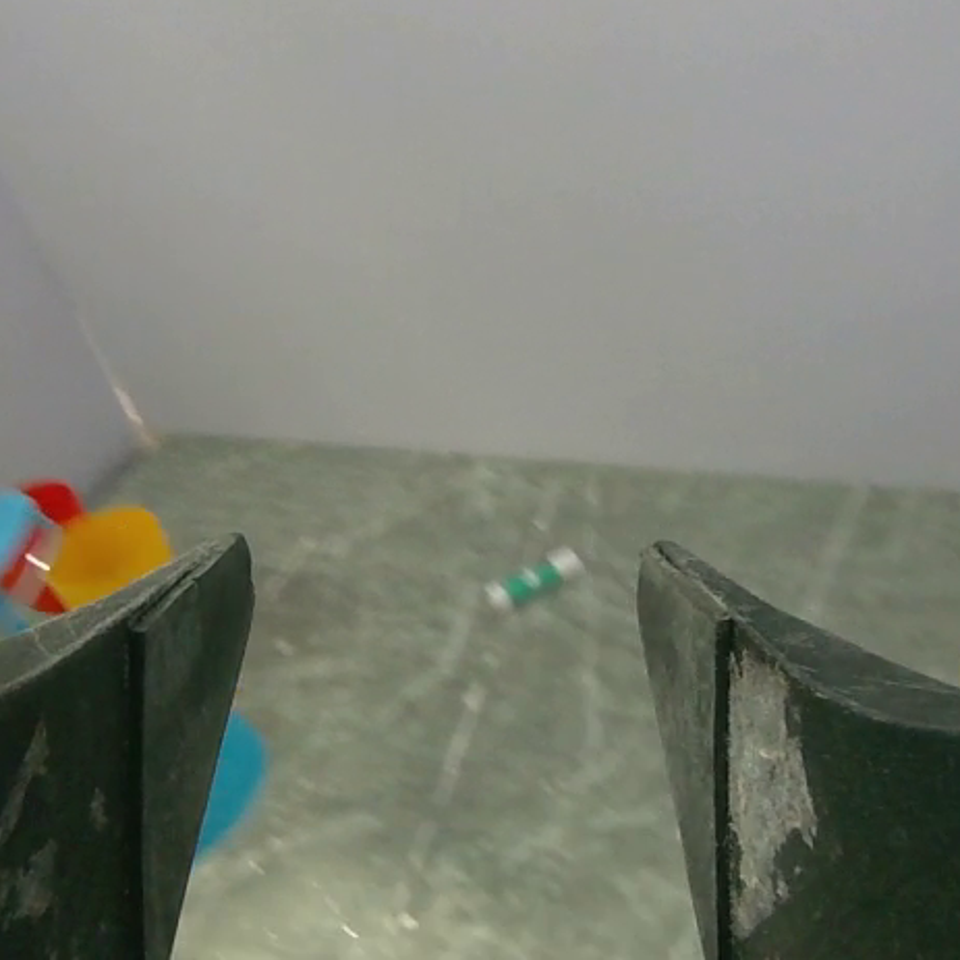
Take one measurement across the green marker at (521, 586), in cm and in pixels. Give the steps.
Actual size ≈ 8.5 cm
Opposite edges: (490, 602), (579, 558)
Apparent size = √((579 - 490)² + (602 - 558)²) = 99 px
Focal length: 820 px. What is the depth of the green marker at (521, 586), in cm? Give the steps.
Depth = focal length × actual size / apparent size = 820 × 8.5 / 99 = 70.4 cm
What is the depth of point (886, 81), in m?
0.517
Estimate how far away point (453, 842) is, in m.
0.531
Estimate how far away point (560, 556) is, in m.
0.694
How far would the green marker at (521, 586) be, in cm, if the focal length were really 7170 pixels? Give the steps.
Depth = focal length × actual size / apparent size = 7170 × 8.5 / 99 = 615.6 cm
